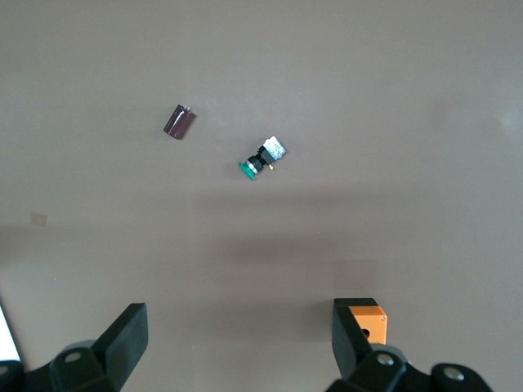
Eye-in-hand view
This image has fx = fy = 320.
> A bar sliding in from the left side of the image would reach which one last, the green-capped button located at x=261, y=159 or the dark cylinder located at x=179, y=122?
the green-capped button
> The dark cylinder located at x=179, y=122 is not as close as the green-capped button located at x=261, y=159 to which side edge of the photo, right or left?
right
